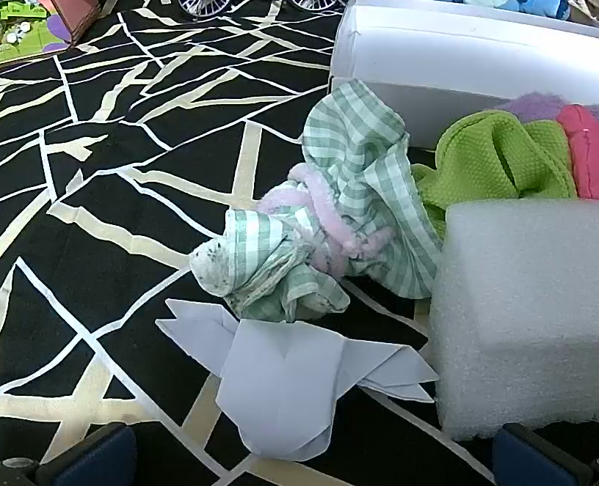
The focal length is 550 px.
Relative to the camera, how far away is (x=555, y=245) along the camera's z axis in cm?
13.1

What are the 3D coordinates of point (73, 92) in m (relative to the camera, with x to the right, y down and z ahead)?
(-0.161, -0.110, 0.359)

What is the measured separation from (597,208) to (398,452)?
92 mm

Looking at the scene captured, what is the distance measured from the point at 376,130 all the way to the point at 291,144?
128 millimetres

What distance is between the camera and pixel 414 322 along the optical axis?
0.611ft

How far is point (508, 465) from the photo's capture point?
0.390ft

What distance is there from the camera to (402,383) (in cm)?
15.5

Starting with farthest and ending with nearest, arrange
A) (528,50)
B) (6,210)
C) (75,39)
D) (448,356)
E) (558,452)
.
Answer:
(75,39) > (528,50) > (6,210) > (448,356) > (558,452)

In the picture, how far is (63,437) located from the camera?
149 mm

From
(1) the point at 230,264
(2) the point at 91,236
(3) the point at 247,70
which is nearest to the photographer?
(1) the point at 230,264

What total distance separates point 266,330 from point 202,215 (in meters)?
0.105

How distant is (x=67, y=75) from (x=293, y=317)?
0.333 metres

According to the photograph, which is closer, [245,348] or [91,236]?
[245,348]

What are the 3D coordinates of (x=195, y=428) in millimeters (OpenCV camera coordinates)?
(-31, 55, 154)

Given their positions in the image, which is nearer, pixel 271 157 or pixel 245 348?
pixel 245 348

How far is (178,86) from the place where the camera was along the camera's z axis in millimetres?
352

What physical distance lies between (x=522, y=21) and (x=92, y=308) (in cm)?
42.3

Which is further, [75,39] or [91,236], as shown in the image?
[75,39]

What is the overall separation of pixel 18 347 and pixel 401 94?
0.679ft

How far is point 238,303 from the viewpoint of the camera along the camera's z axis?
16.3 cm

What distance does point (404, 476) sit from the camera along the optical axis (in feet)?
0.463

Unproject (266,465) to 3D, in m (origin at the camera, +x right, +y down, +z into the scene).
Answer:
(-0.010, 0.062, 0.145)

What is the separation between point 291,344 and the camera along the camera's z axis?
13.8 centimetres
